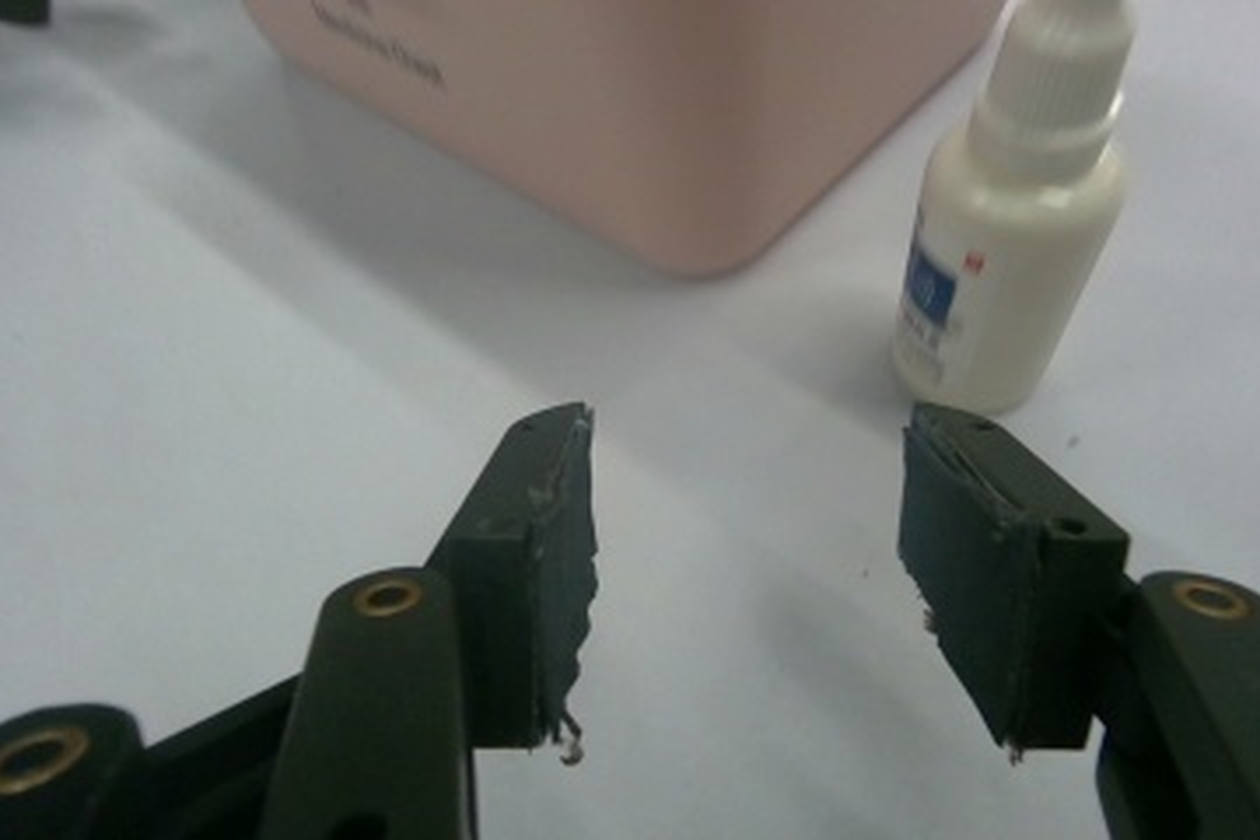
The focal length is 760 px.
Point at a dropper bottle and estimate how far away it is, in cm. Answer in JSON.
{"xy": [1013, 225], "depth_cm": 11.7}
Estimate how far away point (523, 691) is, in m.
0.071
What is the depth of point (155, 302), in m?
0.204
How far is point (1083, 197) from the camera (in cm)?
11.5
